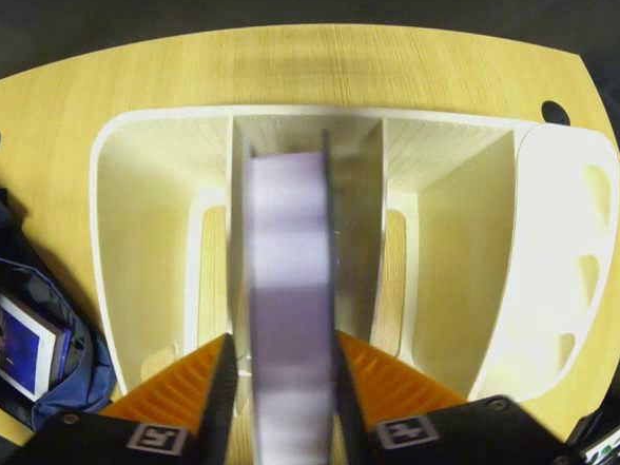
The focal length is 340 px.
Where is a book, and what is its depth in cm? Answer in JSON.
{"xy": [285, 303], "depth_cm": 13.8}
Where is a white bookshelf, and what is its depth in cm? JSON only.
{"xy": [140, 231], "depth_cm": 24.3}
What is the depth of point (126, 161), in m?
0.210
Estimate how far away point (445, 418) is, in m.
0.062
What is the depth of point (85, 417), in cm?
6.4
